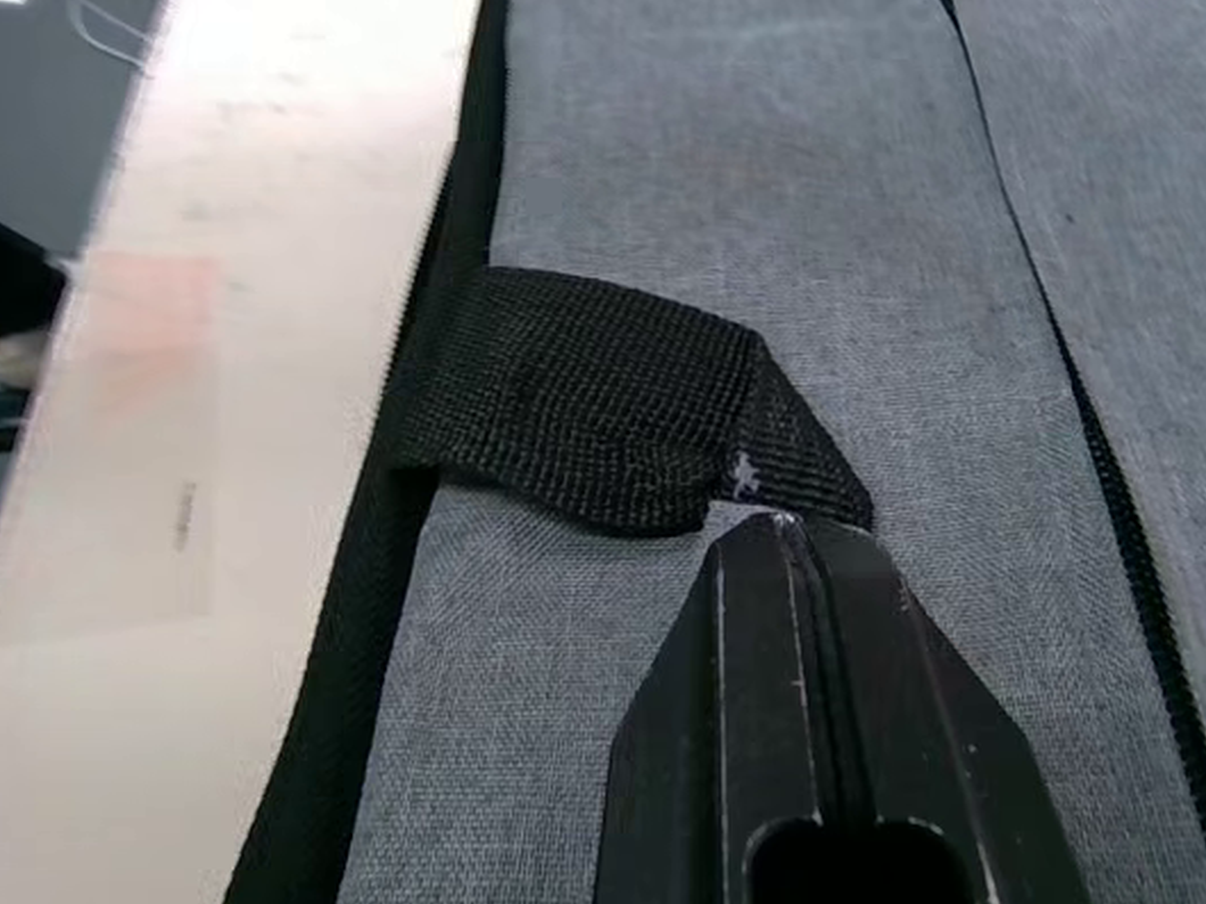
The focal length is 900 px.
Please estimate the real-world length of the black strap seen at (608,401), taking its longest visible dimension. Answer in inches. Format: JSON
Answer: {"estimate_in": 2.2}
